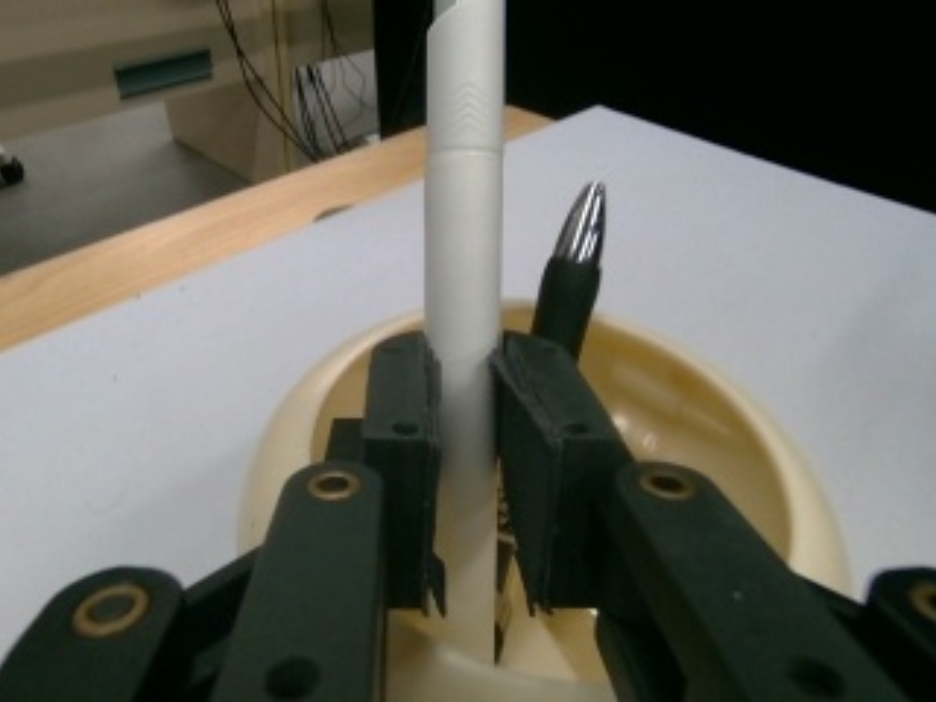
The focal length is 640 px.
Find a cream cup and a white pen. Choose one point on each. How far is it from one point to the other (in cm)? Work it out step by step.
Cream cup: at (715, 425), depth ~ 12.0 cm
White pen: at (466, 220), depth ~ 10.0 cm
Difference in the image plane ~ 6.0 cm
Depth difference = 12.0 - 10.0 = 2.0 cm
Straight-line distance = sqrt(difference in the image plane**2 + depth difference**2) = sqrt(6.0**2 + 2.0**2) = 6.3 cm
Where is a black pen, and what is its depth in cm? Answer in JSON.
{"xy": [574, 276], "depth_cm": 10.0}
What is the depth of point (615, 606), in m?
0.072
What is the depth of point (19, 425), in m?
0.238
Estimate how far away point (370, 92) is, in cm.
176.5
